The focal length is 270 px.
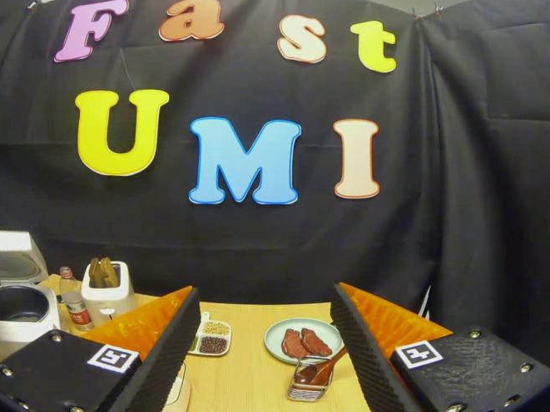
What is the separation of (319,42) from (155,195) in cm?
83.6

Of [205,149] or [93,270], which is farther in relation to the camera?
[205,149]

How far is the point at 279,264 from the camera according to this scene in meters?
0.884

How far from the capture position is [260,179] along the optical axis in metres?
0.837

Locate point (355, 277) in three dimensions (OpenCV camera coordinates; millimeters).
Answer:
(295, 300, 916)

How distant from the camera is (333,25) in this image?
78.8 cm

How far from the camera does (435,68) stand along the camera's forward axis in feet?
2.773

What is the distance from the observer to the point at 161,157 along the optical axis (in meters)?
0.750

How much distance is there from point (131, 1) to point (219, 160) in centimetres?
81.8

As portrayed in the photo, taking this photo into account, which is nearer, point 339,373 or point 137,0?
point 339,373

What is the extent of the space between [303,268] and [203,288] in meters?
0.350

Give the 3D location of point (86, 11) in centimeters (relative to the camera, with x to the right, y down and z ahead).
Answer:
(-74.5, -84.5, 55.6)

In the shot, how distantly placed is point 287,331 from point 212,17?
1.153m

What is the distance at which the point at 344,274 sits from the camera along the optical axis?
2.997ft

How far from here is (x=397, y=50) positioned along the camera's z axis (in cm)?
85.4

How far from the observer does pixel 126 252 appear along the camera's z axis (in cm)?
77.4

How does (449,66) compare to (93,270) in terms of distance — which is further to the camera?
(449,66)

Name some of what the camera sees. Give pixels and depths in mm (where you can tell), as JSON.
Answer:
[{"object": "light wooden counter", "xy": [245, 406]}, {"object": "brown spoon", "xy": [314, 377], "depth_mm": 424}]
